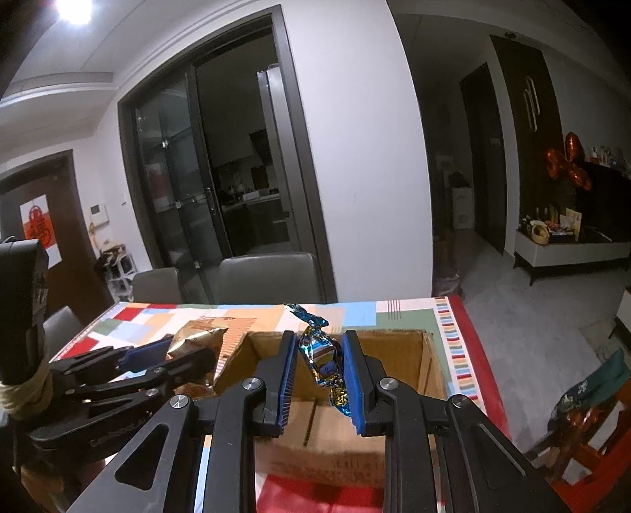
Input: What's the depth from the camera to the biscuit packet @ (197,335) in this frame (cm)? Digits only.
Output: 15.4
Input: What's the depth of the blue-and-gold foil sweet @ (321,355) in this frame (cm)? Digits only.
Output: 11.0
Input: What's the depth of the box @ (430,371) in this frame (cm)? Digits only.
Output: 22.8
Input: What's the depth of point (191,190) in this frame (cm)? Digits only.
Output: 152.4
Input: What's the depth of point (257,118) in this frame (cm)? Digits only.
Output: 297.5
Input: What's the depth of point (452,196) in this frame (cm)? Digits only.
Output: 283.7
